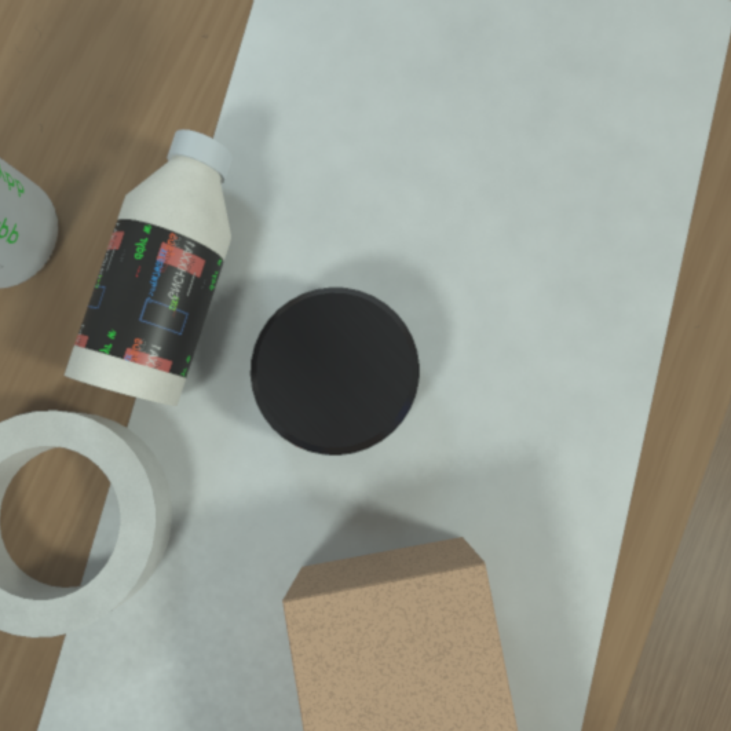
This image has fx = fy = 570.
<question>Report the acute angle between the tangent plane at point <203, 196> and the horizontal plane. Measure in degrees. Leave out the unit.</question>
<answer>49</answer>
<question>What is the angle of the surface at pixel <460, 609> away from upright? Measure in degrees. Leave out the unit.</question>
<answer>90</answer>
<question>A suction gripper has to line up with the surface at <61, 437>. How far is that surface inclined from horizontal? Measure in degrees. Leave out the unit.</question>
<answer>0</answer>
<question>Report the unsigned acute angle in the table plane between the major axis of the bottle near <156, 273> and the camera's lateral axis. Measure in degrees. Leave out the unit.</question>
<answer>74</answer>
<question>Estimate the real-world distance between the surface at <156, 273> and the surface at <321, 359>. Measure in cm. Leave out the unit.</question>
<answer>8.7</answer>
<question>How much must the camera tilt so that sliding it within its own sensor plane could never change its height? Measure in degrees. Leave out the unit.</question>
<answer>7</answer>
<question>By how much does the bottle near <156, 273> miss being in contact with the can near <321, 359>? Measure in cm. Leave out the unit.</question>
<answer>3.0</answer>
